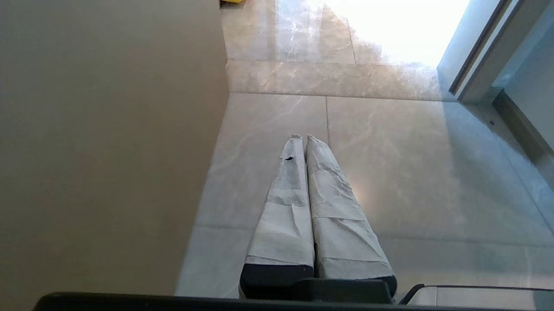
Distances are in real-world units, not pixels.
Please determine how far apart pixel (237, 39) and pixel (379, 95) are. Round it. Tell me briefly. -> The distance of pixel (237, 39) from pixel (379, 95) is about 0.79 m.
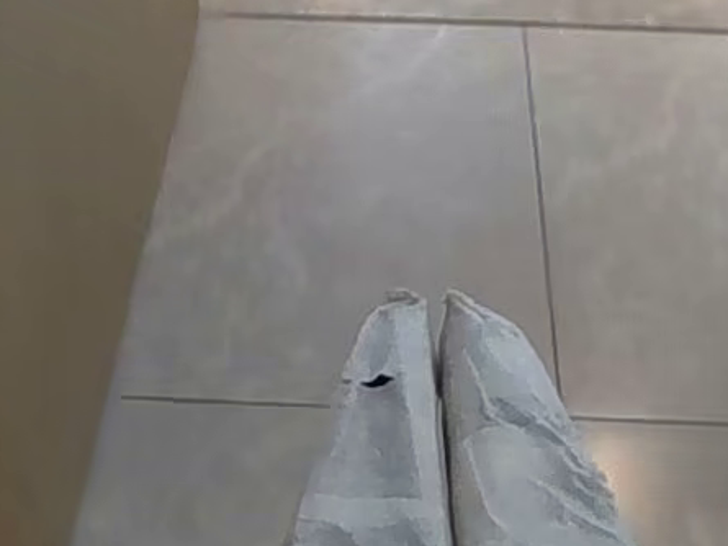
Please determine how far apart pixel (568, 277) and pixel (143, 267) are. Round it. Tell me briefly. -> The distance of pixel (568, 277) from pixel (143, 267) is about 0.42 m.
